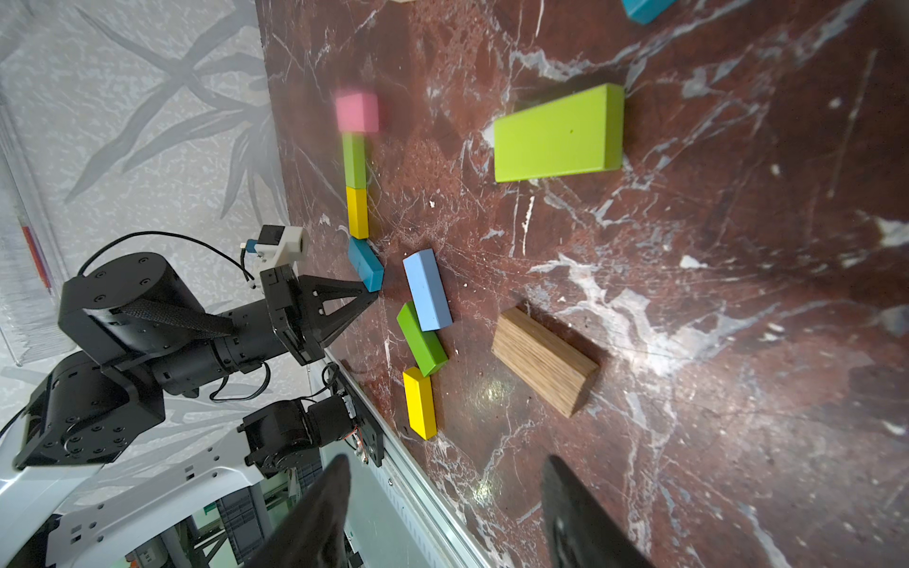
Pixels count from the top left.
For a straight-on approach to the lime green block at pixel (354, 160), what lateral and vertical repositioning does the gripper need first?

Left by 9.3 cm, up by 5.0 cm

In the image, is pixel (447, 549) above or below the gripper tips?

Below

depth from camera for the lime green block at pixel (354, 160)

32.0 cm

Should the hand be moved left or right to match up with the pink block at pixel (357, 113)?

Left

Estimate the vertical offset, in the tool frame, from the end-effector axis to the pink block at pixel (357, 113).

Up by 8.9 cm

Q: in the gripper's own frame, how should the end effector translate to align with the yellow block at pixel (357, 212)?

Left by 9.5 cm, up by 0.1 cm

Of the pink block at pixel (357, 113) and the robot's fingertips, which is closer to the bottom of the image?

The robot's fingertips

